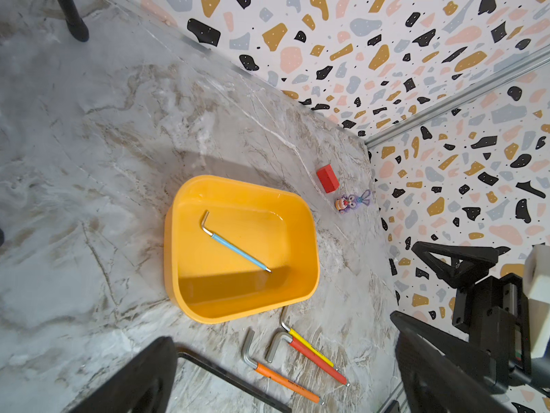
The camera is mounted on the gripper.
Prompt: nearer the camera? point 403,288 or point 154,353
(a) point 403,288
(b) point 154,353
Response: b

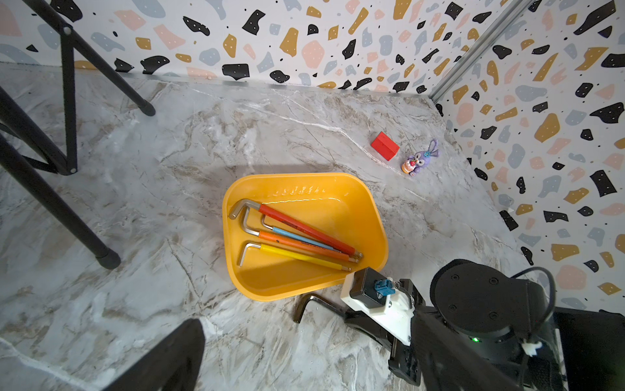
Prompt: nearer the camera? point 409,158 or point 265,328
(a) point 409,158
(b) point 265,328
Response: b

